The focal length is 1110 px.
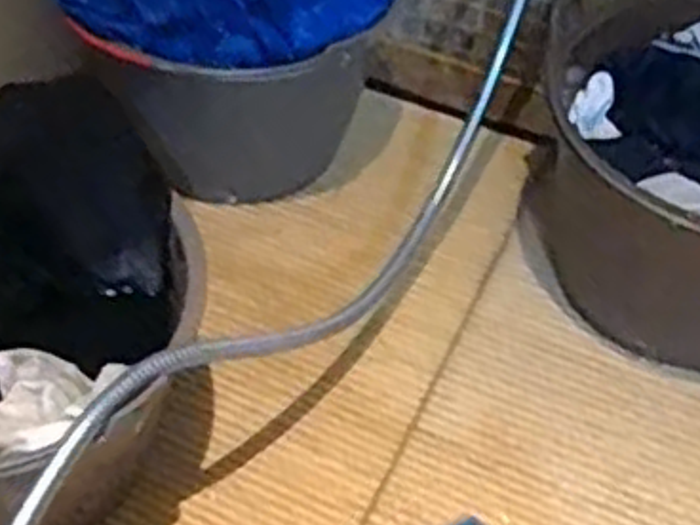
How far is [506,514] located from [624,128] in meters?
0.304

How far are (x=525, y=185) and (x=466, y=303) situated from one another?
0.468 feet

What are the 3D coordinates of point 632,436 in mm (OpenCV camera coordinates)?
(195, 122, 811)

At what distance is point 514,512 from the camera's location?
30.43 inches

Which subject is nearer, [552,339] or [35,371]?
[35,371]

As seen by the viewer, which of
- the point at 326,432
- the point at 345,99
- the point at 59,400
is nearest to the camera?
the point at 59,400

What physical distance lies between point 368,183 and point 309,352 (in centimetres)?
19.4

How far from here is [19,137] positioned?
655 mm

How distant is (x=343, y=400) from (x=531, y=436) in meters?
0.134

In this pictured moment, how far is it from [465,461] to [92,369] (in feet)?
0.930

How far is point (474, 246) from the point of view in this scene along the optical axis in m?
0.925

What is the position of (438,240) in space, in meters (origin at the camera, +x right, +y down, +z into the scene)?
(0.071, -0.018, 0.925)

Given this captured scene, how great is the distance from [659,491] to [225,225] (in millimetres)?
370

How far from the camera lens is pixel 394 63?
1.102 meters

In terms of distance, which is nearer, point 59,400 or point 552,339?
point 59,400

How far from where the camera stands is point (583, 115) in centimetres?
85.6

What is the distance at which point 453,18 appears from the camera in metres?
1.080

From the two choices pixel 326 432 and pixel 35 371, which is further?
pixel 326 432

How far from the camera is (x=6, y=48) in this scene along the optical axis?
856mm

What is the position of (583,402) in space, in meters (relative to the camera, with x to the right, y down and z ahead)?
(0.166, 0.101, 0.830)

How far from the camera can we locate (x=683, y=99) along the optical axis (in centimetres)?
84.9

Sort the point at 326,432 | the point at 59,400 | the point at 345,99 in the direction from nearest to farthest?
the point at 59,400 → the point at 326,432 → the point at 345,99

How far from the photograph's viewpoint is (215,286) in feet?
2.732
